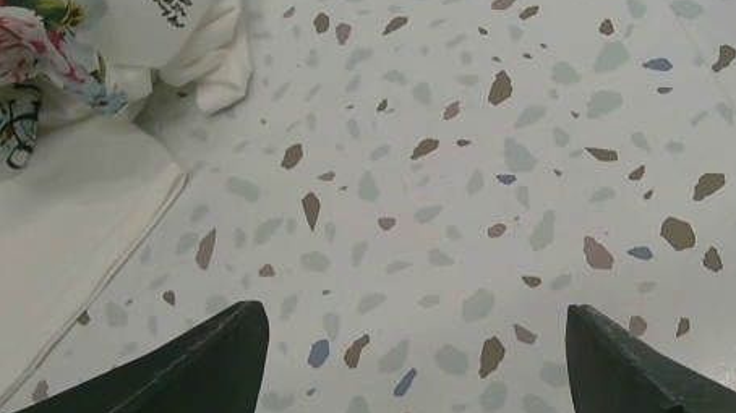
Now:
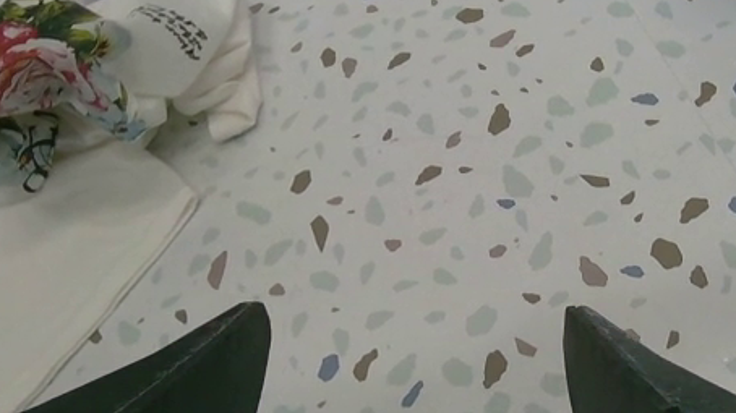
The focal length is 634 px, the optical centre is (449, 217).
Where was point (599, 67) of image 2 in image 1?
[608, 30]
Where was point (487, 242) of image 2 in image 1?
[485, 220]
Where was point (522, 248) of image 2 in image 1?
[523, 227]
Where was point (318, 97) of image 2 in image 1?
[310, 66]
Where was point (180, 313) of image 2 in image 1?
[168, 294]
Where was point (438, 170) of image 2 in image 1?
[435, 143]
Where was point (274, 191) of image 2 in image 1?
[265, 167]
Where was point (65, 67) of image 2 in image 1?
[34, 37]
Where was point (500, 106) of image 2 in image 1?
[501, 73]
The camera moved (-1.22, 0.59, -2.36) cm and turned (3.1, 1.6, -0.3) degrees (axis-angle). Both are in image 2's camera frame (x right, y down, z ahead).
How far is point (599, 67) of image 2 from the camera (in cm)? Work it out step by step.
In image 1: (608, 30)
Lens distortion: small
With the camera's turn undone = (608, 30) rotated by (-3.1, -1.6, 0.3) degrees = (588, 69)
Parallax in x = 588 − 599 = -11 px
Pixels from centre = 588 − 449 = 139 px
Depth = (focal length × move right − pixels from centre × move ahead) / parallax = (634 × (-1.22) − 139 × (-2.36)) / (-11) = (-773.48 − (-328.04)) / (-11) = -445.44 / (-11) = 40.5 cm
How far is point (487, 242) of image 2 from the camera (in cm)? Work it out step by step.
In image 1: (485, 220)
Lens distortion: small
With the camera's turn undone = (485, 220) rotated by (-3.1, -1.6, 0.3) degrees = (467, 254)
Parallax in x = 467 − 487 = -20 px
Pixels from centre = 467 − 449 = 18 px
Depth = (focal length × move right − pixels from centre × move ahead) / parallax = (634 × (-1.22) − 18 × (-2.36)) / (-20) = (-773.48 − (-42.48)) / (-20) = -731 / (-20) = 36.5 cm
